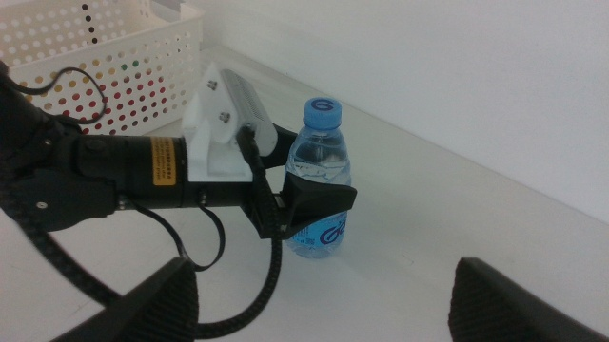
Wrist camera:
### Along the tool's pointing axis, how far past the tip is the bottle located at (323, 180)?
9.4in

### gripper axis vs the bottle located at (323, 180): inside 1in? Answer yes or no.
no

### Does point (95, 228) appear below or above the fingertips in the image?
above

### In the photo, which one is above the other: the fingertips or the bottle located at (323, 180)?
the bottle located at (323, 180)

